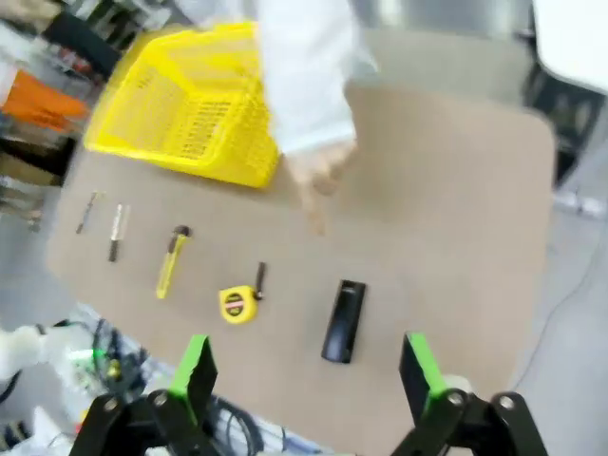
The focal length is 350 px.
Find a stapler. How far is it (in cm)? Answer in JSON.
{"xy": [344, 320], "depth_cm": 45.2}
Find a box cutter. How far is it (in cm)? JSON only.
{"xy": [172, 263], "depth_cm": 62.6}
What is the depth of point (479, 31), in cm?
149.0
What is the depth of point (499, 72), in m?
1.411
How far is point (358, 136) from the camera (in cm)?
55.7
